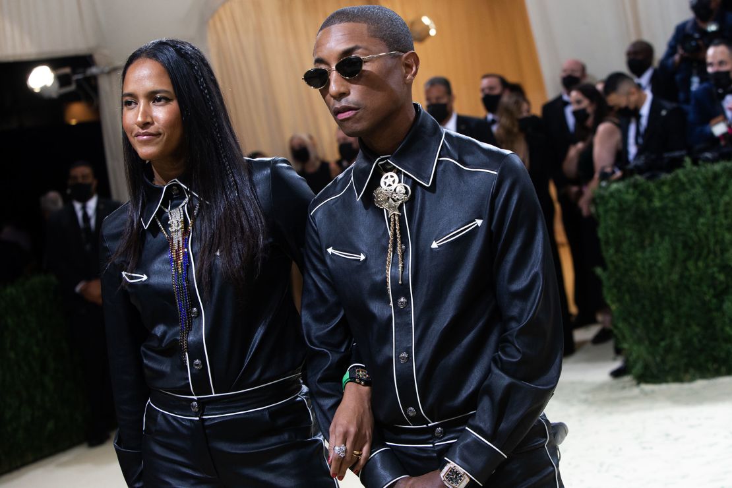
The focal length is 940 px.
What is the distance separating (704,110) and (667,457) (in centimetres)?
276

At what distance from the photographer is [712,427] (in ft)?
16.2

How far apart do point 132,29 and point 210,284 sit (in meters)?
6.20

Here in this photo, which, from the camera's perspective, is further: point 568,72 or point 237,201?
point 568,72

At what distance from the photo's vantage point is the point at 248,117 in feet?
30.0

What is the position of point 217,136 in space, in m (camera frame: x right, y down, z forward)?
(-0.39, -0.28, 2.46)

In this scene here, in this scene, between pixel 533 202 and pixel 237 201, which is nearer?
pixel 533 202

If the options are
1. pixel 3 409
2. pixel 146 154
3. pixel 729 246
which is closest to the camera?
pixel 146 154

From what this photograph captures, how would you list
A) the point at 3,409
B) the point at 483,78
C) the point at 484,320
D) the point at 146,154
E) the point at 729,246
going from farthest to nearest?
the point at 483,78 > the point at 3,409 > the point at 729,246 > the point at 146,154 > the point at 484,320

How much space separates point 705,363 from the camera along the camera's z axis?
582 centimetres

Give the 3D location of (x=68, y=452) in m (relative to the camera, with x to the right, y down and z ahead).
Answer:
(-2.22, 1.55, 7.02)

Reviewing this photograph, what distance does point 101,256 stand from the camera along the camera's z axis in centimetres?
269

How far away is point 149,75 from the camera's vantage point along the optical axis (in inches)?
94.0

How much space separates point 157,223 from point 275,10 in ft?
23.0

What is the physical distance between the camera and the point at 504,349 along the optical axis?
1.92 metres

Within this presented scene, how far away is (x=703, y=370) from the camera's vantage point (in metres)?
5.84

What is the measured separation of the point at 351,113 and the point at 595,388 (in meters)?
4.69

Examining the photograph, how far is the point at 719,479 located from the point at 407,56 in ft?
9.66

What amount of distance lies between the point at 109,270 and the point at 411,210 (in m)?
0.98

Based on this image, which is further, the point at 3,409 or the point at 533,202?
the point at 3,409

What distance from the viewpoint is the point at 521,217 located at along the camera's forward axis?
195cm

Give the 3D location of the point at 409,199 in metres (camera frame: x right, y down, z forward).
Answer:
(0.09, -0.10, 2.04)

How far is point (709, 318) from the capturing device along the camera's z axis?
5.73 m
